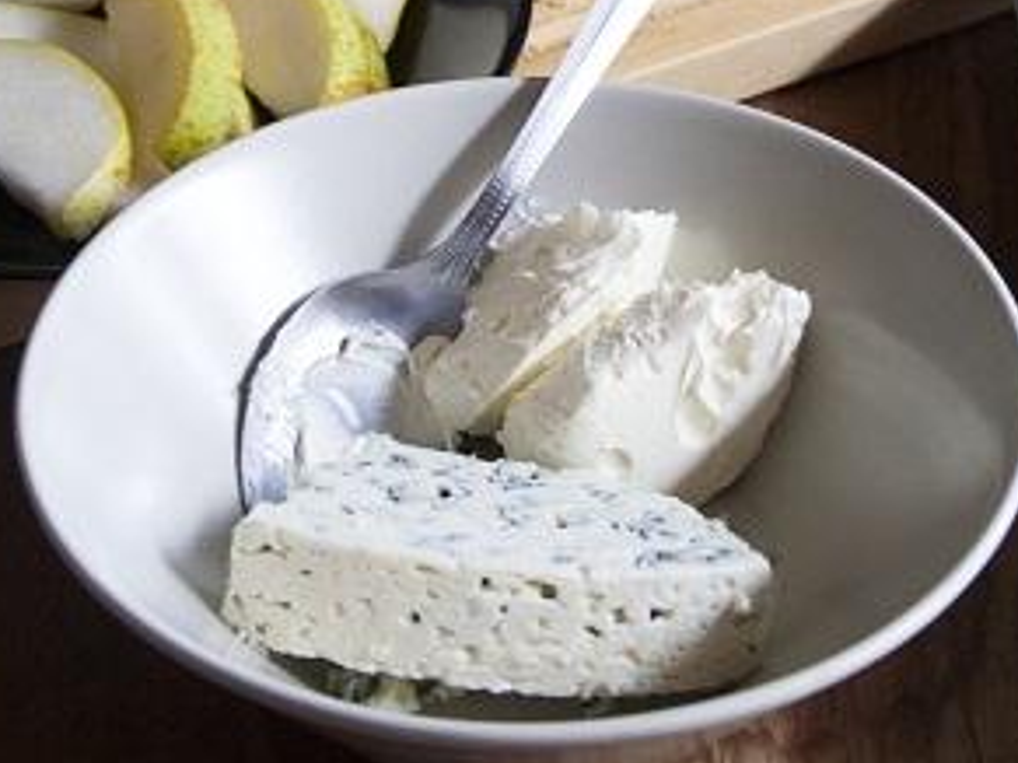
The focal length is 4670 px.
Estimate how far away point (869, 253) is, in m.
0.977
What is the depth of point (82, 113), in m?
1.037
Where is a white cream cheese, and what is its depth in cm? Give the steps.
Location: (666, 386)
Edges: (512, 456), (809, 313)
Apparent size = sqrt((809 - 512)^2 + (456 - 313)^2) = 330 px
Actual size: about 6.6 cm
Distance = focal length * actual size / apparent size = 4670 * 6.6 / 330 = 93.4 cm
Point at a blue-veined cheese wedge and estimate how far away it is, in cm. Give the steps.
Location: (498, 575)
Edges: (232, 547), (771, 603)
Apparent size = sqrt((771 - 232)^2 + (603 - 547)^2) = 542 px
Actual size: about 10.3 cm
Distance = focal length * actual size / apparent size = 4670 * 10.3 / 542 = 88.7 cm
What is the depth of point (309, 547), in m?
0.884
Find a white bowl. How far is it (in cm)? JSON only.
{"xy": [362, 201], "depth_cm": 100.1}
